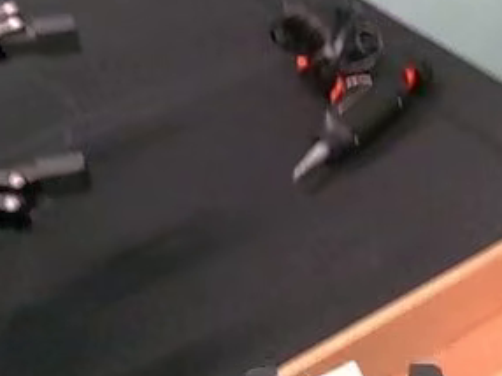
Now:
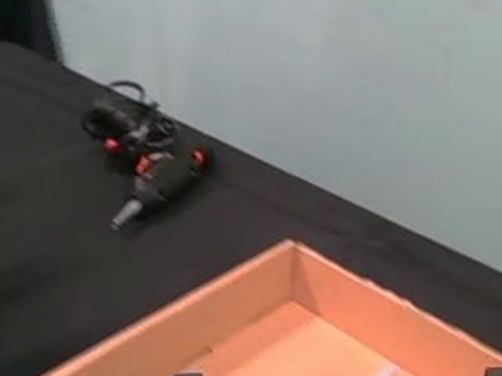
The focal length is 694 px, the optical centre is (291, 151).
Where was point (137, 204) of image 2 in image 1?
[324, 148]
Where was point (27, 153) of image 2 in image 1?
[215, 67]
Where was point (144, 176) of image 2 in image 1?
[336, 109]
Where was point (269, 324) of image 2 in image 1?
[473, 347]
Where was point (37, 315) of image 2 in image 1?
[194, 297]
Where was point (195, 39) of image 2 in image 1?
out of view
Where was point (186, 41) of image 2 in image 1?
out of view
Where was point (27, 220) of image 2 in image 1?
[201, 161]
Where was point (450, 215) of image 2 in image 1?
out of view
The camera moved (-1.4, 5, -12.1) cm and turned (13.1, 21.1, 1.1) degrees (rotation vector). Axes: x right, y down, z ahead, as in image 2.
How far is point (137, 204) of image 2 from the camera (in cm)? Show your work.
Match in image 1: (324, 148)
Lens distortion: small
Corrected for the turn = (324, 148) rotated by (-13.1, -21.1, -1.1) degrees = (58, 317)
Shift in y = 317 - 204 = 113 px
Pixels from centre = 317 - 151 = 166 px
Depth = (focal length * move down - pixels from centre * move ahead) / shift = (694 * 5 - 166 * (-12.1)) / 113 = (3470 - (-2008.6)) / 113 = 5478.6 / 113 = 48.5 cm
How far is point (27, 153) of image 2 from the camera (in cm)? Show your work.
Match in image 1: (215, 67)
Lens distortion: small
Corrected for the turn = (215, 67) rotated by (-13.1, -21.1, -1.1) degrees = (-69, 232)
Shift in x = -69 - 27 = -96 px
Pixels from centre = -69 - 291 = -360 px
Depth = (focal length * move right - pixels from centre * move ahead) / shift = (694 * (-1.4) - (-360) * (-12.1)) / (-96) = (-971.6 - 4356) / (-96) = -5327.6 / (-96) = 55.5 cm
